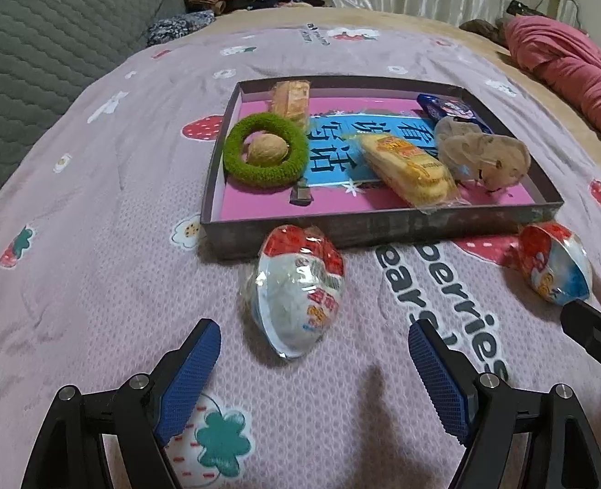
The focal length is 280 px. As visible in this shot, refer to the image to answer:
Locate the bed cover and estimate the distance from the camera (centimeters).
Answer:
[92,262], 18.0 centimeters

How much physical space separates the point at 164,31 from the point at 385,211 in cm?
114.1

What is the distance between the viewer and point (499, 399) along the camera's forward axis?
0.192 ft

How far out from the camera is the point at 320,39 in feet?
1.64

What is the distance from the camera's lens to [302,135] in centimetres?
23.3

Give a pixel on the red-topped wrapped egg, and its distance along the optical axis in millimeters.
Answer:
(297, 288), 128 millimeters

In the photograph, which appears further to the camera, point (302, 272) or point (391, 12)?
point (391, 12)

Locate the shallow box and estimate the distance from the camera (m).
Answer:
(368, 230), 0.180 m

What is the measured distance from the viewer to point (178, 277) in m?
0.17

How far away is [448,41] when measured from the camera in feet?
1.99

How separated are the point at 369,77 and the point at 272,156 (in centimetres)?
19.5

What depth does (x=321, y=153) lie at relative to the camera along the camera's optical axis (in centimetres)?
25.0

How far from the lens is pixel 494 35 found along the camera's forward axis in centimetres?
93.2

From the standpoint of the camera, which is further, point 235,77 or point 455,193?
point 235,77

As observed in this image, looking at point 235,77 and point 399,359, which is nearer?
point 399,359

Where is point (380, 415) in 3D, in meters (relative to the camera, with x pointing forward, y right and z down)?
(0.119, 0.039, 0.086)

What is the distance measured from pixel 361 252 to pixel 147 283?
0.15 metres

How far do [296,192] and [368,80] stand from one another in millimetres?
206

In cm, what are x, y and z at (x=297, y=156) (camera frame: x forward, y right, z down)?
(21.9, -0.3, -7.0)

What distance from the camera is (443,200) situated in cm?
17.6
